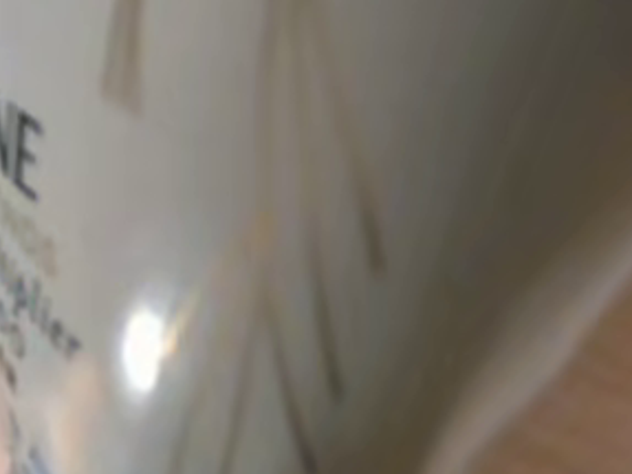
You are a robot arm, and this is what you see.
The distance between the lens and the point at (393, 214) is 17.9 cm.
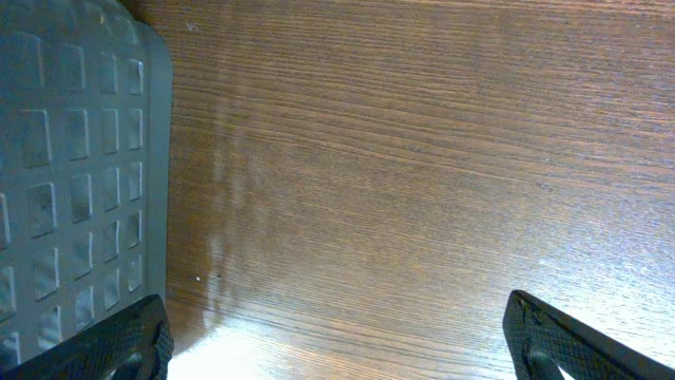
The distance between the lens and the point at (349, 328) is 28.4 cm.
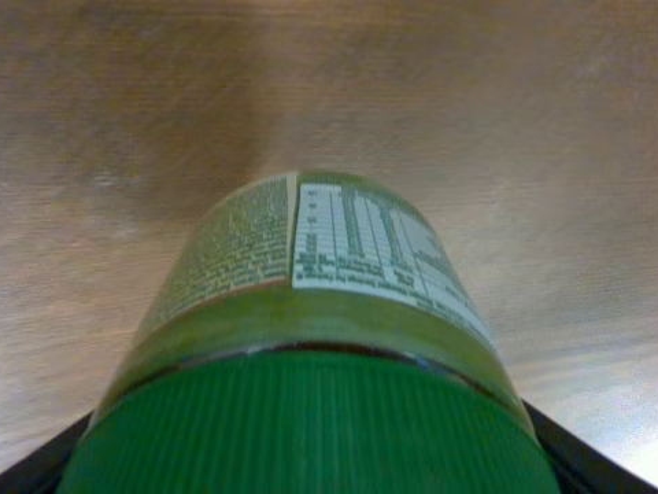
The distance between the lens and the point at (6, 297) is 13.3 cm.
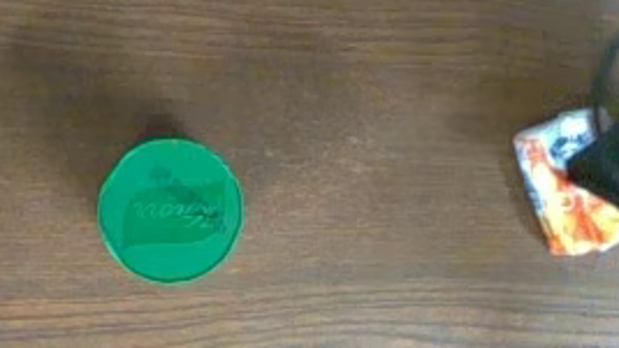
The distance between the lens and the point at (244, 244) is 42.9 cm.
